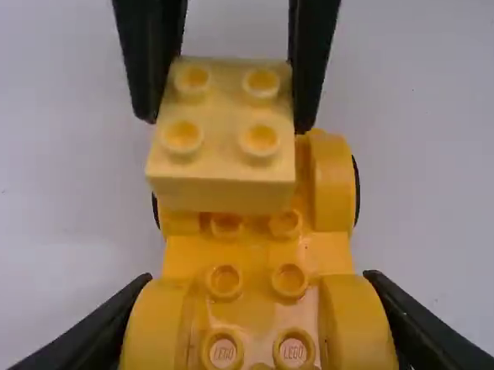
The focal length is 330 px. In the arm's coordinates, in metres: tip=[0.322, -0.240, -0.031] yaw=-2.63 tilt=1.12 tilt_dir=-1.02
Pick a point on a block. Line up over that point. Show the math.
Block: pixel (221, 155)
Spot straight below the gripper: (259, 290)
Error right in the picture ≈ -0.006 m
Error up in the picture ≈ 0.017 m
Picture right, in the arm's axes = (cos(yaw), sin(yaw)) = (cos(-2.63), sin(-2.63)) = (-0.872, -0.490)
Picture up, in the arm's axes = (-sin(yaw), cos(yaw)) = (0.490, -0.872)
Move = error right × picture right + error up × picture up = -0.006 × (-0.872, -0.490) + 0.017 × (0.490, -0.872) = (0.014, -0.012) m
Goal = tip + move = (0.322, -0.240) + (0.014, -0.012) = (0.336, -0.252) m
Length of the move = √(0.014² + (-0.012)²) = 0.018 m
Lined up before moving (within 0.02 m)? 0.018 < 0.02, so yes
